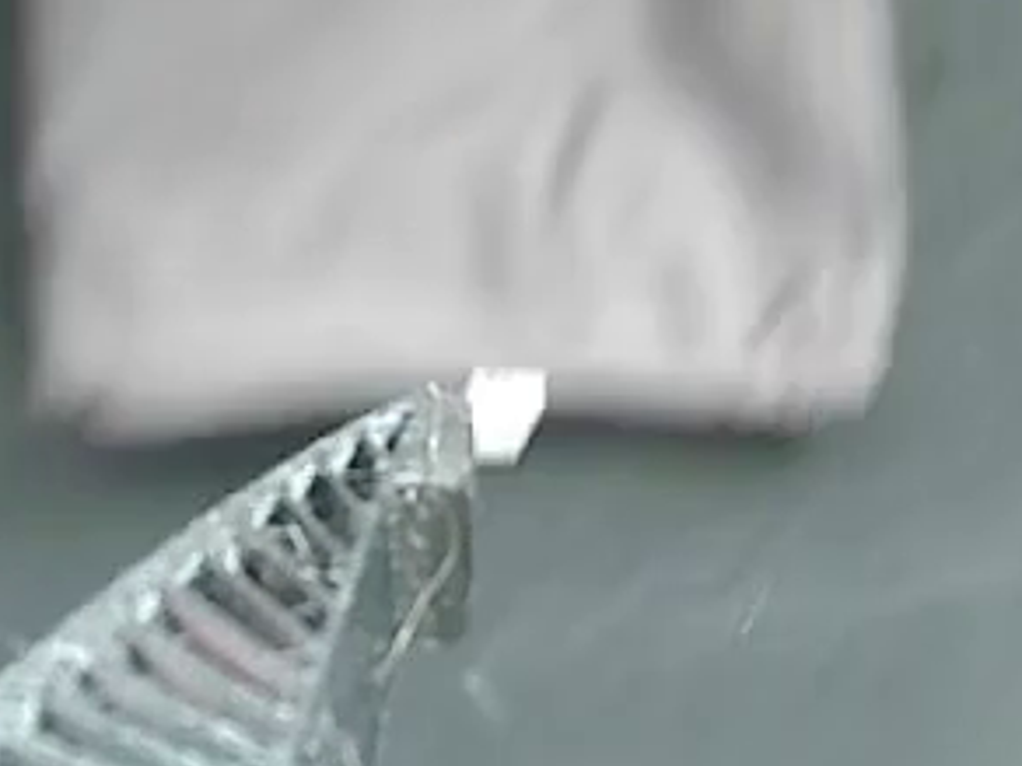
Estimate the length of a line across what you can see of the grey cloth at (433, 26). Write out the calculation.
Physical span: about 17.2 cm
Edge pixels: (25, 28), (889, 24)
Span in the image = sqrt((889 - 25)^2 + (28 - 24)^2) = 864 px
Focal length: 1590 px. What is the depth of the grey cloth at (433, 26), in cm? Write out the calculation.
Distance from the camera = focal length * physical span / span in the image = 1590 * 17.2 / 864 = 31.7 cm
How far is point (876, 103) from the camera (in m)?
0.322
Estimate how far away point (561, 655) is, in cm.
31.2
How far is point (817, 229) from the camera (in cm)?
30.7
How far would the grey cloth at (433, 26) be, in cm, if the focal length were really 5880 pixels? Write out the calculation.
Distance from the camera = focal length * physical span / span in the image = 5880 * 17.2 / 864 = 117.1 cm
